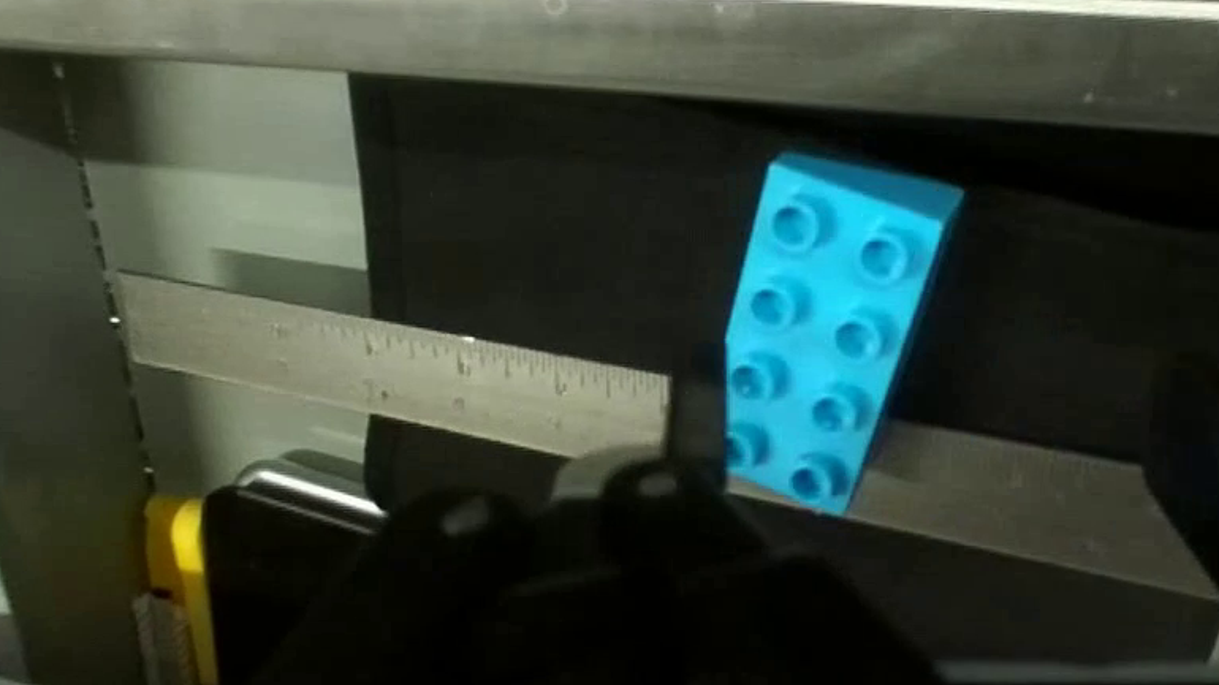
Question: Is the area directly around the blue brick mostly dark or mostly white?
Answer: The area around the brick is mostly dark.

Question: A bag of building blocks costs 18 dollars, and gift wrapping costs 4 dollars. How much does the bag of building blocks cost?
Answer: The bag of building blocks costs 18 dollars.

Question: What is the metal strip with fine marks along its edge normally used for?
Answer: It is a ruler, normally used for measuring lengths and drawing straight lines.

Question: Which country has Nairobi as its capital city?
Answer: Nairobi is the capital of Kenya.

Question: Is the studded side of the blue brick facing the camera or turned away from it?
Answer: The studded side is facing the camera.

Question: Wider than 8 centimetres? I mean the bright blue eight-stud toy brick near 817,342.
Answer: no

